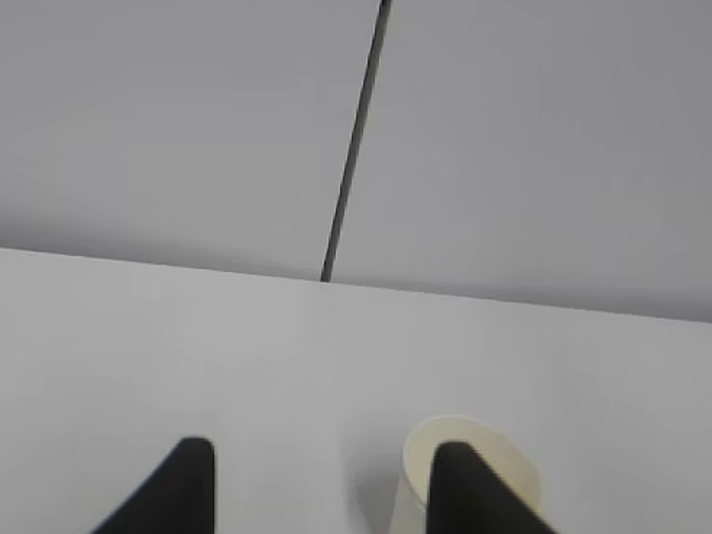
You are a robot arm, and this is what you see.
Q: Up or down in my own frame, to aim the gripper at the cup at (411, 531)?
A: Down.
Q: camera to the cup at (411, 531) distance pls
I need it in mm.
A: 344mm.
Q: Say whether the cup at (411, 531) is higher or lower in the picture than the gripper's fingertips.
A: Lower.
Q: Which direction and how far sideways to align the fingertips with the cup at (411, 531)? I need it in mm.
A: Right 42mm.
